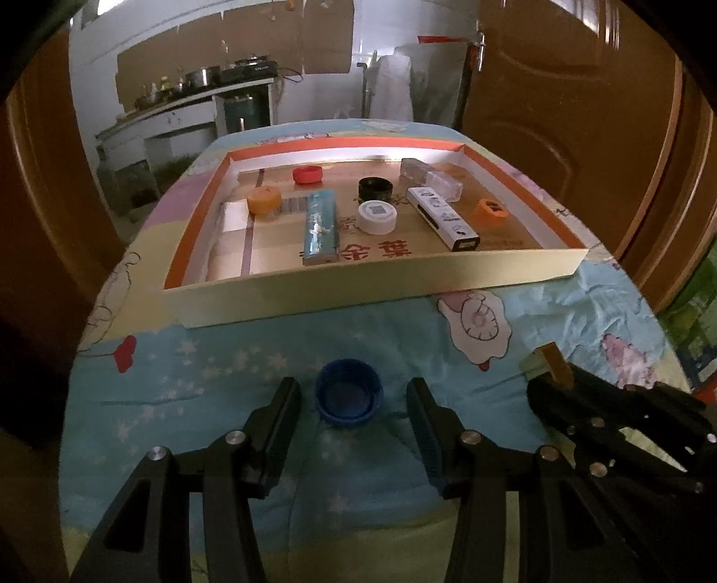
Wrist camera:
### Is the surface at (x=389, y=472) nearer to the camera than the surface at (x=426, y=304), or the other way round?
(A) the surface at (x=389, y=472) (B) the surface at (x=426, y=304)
(A) the surface at (x=389, y=472)

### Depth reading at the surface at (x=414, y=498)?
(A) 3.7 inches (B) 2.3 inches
(A) 3.7 inches

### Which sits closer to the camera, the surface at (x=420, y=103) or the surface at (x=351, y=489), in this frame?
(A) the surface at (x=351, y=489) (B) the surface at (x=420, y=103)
(A) the surface at (x=351, y=489)

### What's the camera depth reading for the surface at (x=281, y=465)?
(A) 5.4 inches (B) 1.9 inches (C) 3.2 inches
(C) 3.2 inches

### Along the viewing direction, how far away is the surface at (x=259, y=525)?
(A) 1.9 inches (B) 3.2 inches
(B) 3.2 inches

